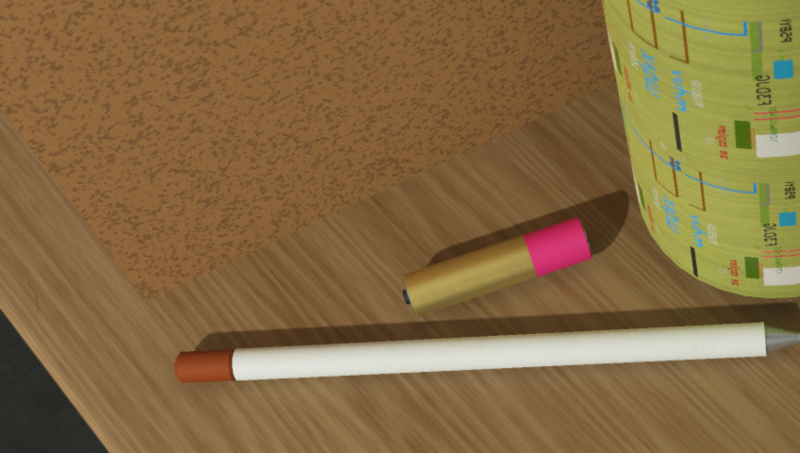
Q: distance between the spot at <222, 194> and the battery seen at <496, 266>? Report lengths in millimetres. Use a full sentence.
In the real scene, the spot at <222, 194> and the battery seen at <496, 266> are separated by 67 millimeters, point to point.
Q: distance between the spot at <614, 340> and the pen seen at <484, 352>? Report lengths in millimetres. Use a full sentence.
In the real scene, the spot at <614, 340> and the pen seen at <484, 352> are separated by 30 millimeters, point to point.
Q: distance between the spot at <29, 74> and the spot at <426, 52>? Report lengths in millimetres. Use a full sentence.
In the real scene, the spot at <29, 74> and the spot at <426, 52> are separated by 93 millimeters, point to point.
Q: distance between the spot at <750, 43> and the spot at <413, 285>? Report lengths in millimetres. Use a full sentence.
In the real scene, the spot at <750, 43> and the spot at <413, 285> are separated by 124 millimeters, point to point.
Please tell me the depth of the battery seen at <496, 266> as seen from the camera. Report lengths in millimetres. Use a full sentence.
The battery seen at <496, 266> is at a depth of 393 millimeters.
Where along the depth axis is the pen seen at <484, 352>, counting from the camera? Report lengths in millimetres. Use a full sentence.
The distance between the lens and the pen seen at <484, 352> is 386 millimeters.
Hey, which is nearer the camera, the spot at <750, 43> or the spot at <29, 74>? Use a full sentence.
Between the spot at <750, 43> and the spot at <29, 74>, the lens is nearest to the spot at <750, 43>.
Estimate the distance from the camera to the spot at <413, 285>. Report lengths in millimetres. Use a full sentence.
From the viewpoint of this photo, the spot at <413, 285> is 395 millimeters away.
